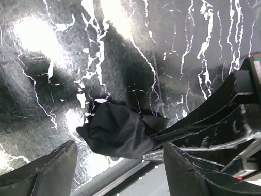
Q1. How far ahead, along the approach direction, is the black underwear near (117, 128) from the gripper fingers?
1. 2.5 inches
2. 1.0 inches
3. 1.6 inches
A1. 2.

